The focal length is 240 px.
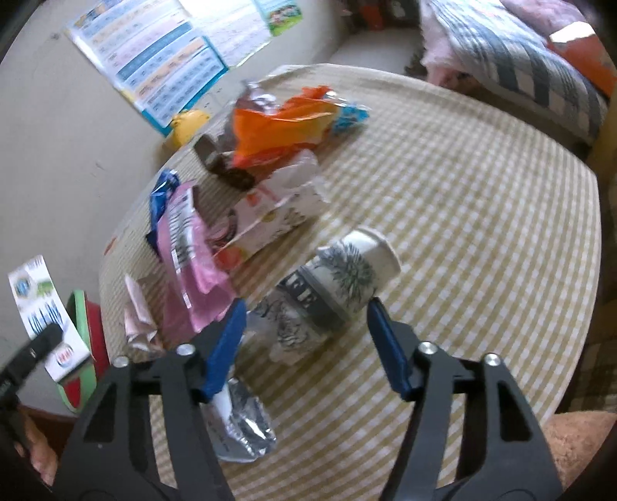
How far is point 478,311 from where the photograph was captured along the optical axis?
0.359 ft

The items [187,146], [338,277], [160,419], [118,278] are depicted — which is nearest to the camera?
[338,277]

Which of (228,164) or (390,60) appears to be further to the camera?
(390,60)

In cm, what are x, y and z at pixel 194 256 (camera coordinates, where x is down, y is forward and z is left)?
(1.1, 15.2, 7.8)

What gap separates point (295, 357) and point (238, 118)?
161 mm

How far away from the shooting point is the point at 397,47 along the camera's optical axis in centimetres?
113.4

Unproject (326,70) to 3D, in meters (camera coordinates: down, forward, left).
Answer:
(-0.258, 0.290, -0.029)

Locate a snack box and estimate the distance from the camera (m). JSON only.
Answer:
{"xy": [270, 223], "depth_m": 0.159}

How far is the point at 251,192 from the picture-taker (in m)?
0.17

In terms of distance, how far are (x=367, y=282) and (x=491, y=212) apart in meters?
0.11

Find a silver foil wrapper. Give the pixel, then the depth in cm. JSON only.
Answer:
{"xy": [243, 427], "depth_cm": 10.4}

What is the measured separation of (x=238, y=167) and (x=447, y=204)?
0.17 metres

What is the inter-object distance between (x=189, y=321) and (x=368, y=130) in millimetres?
224

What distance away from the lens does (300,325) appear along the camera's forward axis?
4.49 inches

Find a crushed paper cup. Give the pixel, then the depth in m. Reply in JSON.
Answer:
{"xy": [327, 293], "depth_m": 0.114}

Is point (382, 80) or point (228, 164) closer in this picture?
point (228, 164)

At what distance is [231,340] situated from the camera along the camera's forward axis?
91mm

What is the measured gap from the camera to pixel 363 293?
116mm

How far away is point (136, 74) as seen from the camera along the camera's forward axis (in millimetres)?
423

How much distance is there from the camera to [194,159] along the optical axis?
1.004ft
